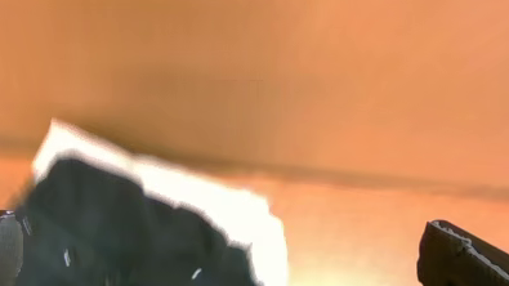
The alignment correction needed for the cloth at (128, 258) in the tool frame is 7.1 cm to the left and 17.8 cm down.
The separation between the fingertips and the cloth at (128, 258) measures 24.5 cm.
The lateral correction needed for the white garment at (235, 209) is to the right.
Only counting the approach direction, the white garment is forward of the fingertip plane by 24.1 cm.
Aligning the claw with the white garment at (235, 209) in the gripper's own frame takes 1.1 cm to the right and 21.1 cm down.
